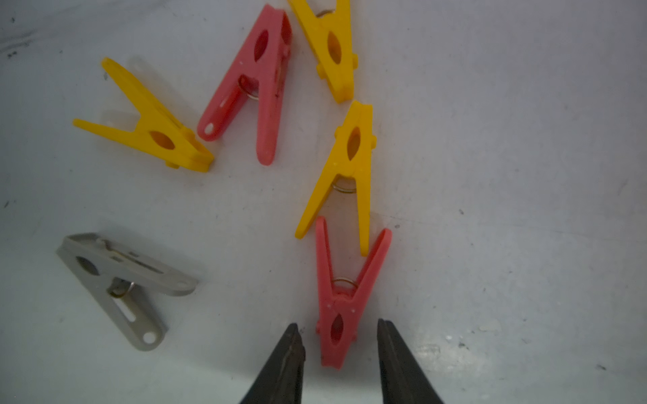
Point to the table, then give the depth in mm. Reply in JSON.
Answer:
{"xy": [491, 175], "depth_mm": 93}

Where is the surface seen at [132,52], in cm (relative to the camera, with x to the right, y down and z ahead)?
(-8.5, -6.0, 9.7)

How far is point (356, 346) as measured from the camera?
9.9cm

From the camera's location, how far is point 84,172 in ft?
0.326

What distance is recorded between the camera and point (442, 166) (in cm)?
9.3

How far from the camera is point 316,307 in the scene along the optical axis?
3.83 inches

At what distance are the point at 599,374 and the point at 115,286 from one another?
0.205 meters

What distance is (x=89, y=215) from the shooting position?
0.100 metres

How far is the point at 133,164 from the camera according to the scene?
98 mm

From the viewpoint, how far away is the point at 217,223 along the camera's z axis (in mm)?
98

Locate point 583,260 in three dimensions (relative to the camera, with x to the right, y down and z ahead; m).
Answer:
(0.103, 0.022, 0.092)

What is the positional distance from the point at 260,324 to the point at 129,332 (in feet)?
0.173

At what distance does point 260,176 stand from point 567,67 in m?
0.130

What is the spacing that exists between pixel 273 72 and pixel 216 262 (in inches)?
3.01

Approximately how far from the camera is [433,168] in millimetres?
93
